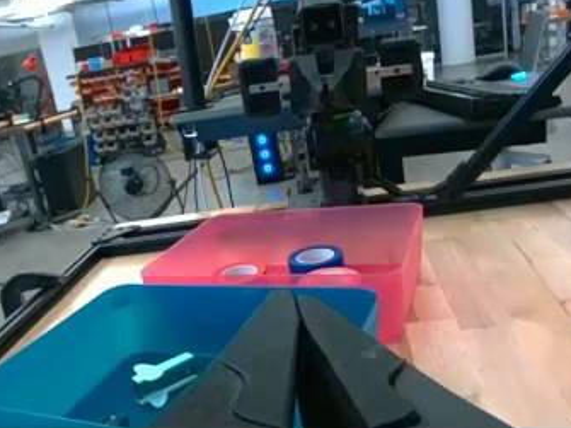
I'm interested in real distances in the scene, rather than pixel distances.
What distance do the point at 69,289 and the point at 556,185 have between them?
0.507m

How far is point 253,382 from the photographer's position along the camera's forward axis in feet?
0.225

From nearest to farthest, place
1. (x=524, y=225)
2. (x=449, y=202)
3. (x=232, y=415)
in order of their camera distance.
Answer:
(x=232, y=415) → (x=524, y=225) → (x=449, y=202)

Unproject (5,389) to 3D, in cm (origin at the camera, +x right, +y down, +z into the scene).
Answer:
(-17.4, 10.9, 32.8)

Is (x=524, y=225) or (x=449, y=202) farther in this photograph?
(x=449, y=202)

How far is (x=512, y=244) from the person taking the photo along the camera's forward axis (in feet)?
1.579

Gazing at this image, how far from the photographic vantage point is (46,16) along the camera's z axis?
3866 millimetres

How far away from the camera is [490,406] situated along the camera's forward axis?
315 mm

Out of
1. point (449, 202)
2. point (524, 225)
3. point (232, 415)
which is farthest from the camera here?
point (449, 202)

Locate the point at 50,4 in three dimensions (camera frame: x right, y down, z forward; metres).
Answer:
(-1.727, -1.536, 3.924)

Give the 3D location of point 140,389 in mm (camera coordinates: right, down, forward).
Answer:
(-100, 121, 372)

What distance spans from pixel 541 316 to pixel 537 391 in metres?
0.074

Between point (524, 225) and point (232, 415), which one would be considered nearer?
point (232, 415)

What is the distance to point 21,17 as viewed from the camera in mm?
3915

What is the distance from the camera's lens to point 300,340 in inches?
3.46

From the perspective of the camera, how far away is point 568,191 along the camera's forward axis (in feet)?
1.837

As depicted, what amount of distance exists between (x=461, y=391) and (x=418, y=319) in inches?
3.15

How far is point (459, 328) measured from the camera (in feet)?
1.270

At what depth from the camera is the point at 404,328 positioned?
1.313 feet

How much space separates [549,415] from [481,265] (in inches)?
6.74

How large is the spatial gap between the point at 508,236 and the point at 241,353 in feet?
1.531

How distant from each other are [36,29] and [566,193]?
13.250ft
